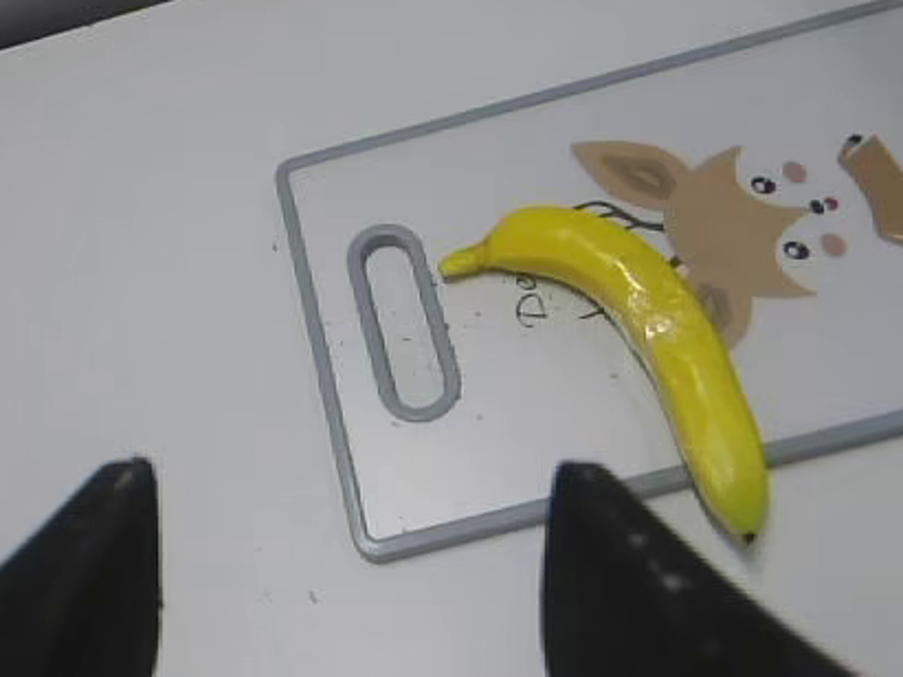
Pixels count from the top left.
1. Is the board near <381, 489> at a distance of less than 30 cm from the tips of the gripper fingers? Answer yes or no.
No
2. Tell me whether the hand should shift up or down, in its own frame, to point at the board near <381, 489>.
Down
